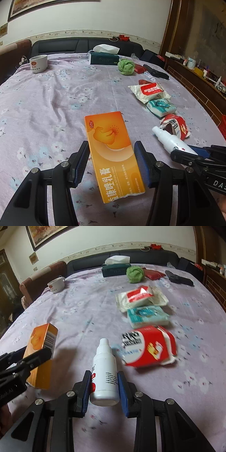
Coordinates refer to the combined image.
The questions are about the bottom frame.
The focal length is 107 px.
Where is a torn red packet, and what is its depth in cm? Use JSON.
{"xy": [148, 347], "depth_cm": 13.6}
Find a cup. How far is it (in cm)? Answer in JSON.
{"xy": [56, 284], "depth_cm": 42.8}
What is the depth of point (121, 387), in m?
0.090
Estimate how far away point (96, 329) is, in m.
0.217
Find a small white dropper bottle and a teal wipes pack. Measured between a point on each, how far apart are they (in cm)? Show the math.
Small white dropper bottle: at (104, 372), depth ≈ 10.4 cm
Teal wipes pack: at (147, 316), depth ≈ 17.4 cm
Gap across the image ≈ 11.0 cm
Depth gap = 17.4 - 10.4 = 7.0 cm
Total distance = √(gap across the image² + depth gap²) = √(11.0² + 7.0²) = 13.0 cm
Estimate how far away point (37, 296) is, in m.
1.280
